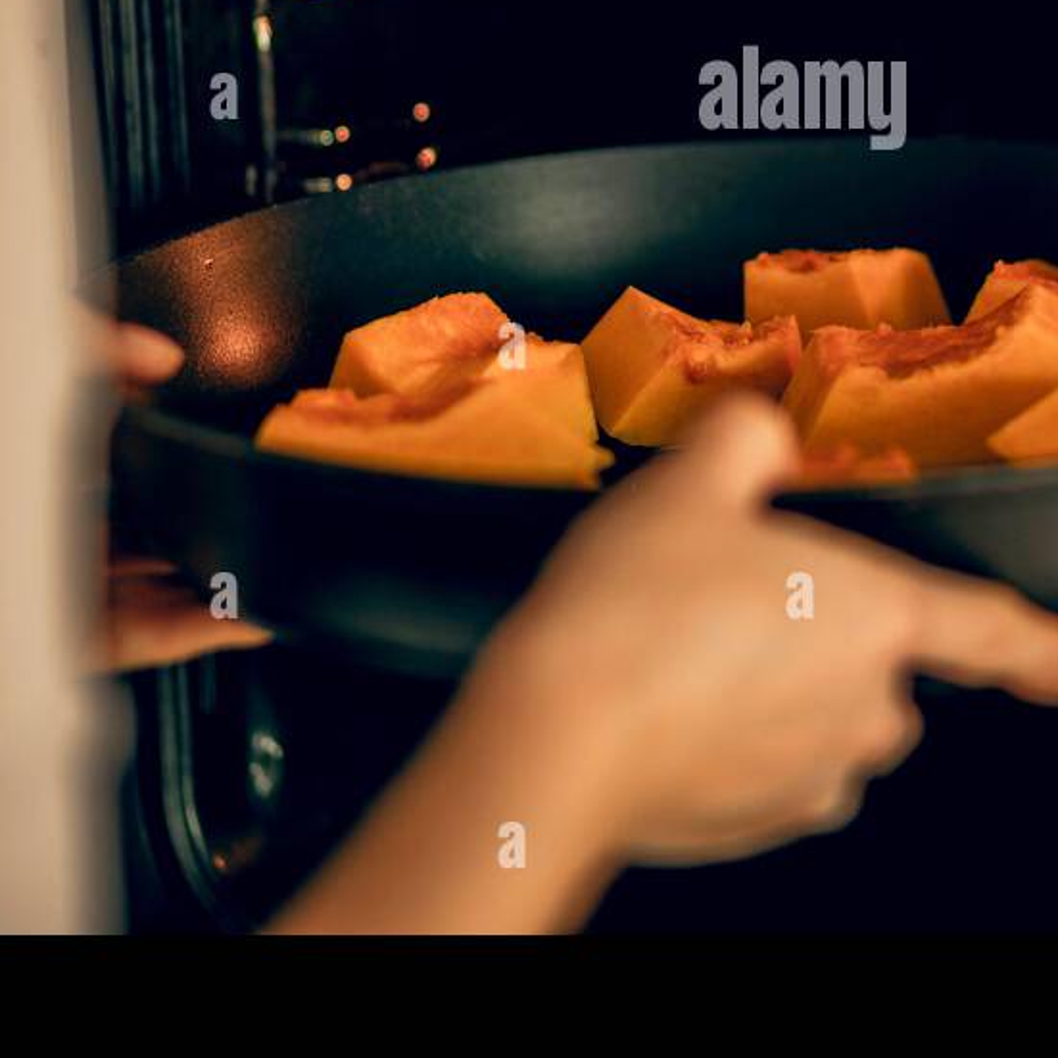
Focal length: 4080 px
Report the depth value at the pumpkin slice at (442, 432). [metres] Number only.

0.870

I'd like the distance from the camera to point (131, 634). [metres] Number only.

0.937

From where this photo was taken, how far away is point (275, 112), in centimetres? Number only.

105.9

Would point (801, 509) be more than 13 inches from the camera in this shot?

yep

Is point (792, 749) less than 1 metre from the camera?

yep

